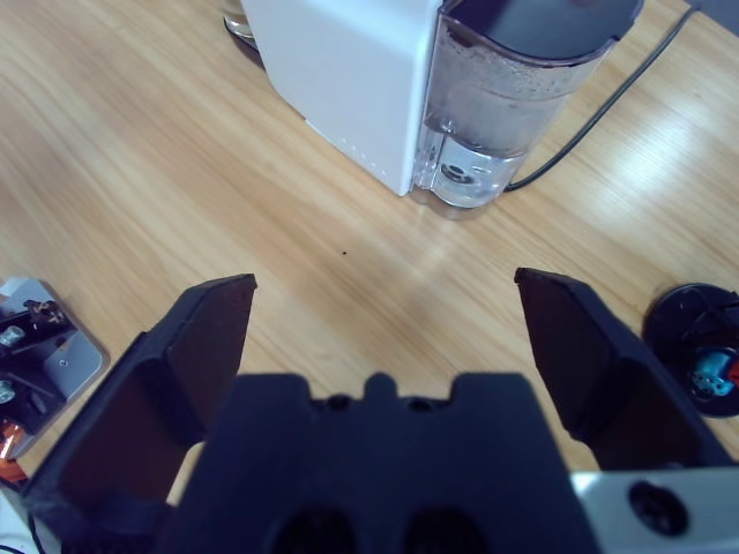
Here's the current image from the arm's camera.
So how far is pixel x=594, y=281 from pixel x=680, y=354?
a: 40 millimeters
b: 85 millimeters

b: 85 millimeters

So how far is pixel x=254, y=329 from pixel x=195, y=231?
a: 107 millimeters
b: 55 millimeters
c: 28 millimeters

a: 107 millimeters

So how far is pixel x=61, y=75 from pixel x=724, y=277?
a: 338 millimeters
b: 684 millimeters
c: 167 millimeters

b: 684 millimeters

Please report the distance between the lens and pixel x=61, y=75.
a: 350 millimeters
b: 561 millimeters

a: 350 millimeters

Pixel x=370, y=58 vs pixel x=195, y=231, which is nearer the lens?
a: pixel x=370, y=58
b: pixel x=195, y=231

a: pixel x=370, y=58

